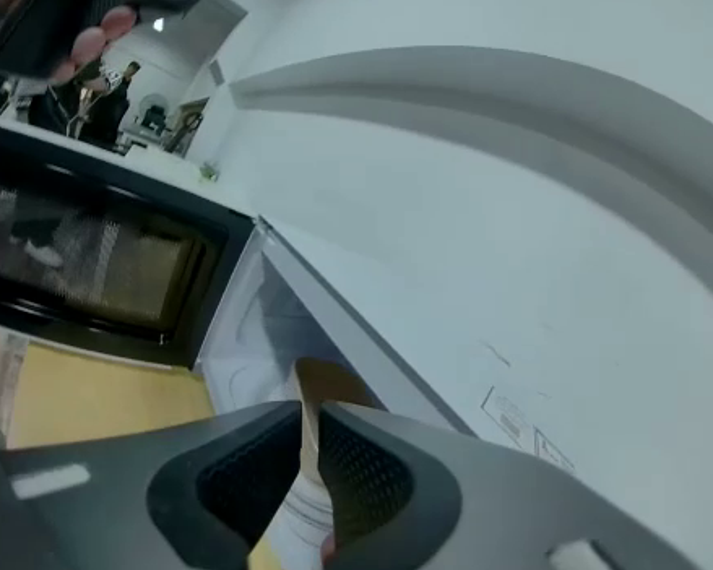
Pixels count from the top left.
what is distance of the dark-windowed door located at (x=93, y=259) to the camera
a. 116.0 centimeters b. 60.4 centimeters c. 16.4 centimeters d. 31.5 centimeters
c
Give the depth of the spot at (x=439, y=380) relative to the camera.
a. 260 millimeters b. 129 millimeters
b
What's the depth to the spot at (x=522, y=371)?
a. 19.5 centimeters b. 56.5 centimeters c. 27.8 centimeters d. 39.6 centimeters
d
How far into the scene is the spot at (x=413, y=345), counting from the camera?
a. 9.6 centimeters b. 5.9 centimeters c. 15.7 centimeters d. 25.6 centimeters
c
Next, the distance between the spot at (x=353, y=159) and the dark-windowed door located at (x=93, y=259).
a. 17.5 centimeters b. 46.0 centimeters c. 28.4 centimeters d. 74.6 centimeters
d
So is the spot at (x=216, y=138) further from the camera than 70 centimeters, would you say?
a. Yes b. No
a
